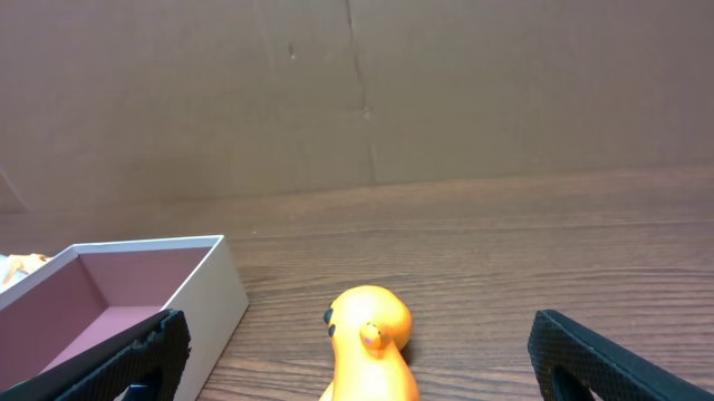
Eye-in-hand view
**Question:** What is the depth value of the orange toy at column 368, row 316? No need to be exact.
**Answer:** 28 centimetres.

**Question:** Checking alignment with the box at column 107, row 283: does the arm go left or right?
**Answer:** Left.

**Question:** Where is the orange toy at column 368, row 316 left-right relative to the gripper fingers, and how far? No need to be exact.
**Answer:** 1 centimetre to the right.

**Question:** how far in front of the tool tip is the box, along the approach
No need to be exact.
**Answer:** 26 centimetres.

